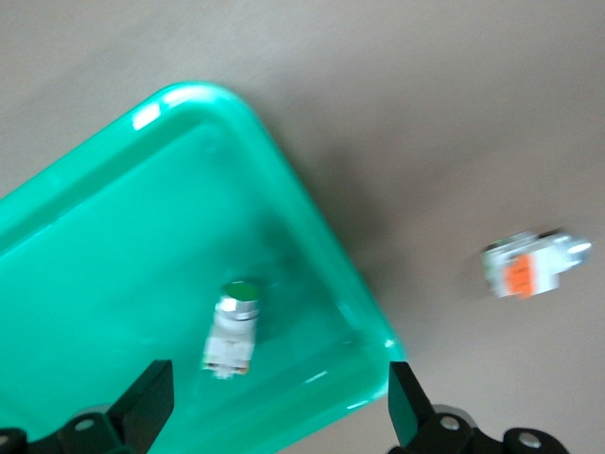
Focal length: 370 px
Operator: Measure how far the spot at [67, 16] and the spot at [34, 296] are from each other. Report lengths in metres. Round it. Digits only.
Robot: 0.19
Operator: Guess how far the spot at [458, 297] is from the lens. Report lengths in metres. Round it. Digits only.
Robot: 0.30
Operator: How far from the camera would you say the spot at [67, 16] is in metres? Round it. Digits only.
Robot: 0.20
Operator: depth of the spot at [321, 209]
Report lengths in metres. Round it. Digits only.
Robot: 0.26
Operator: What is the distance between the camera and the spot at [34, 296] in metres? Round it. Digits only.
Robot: 0.26
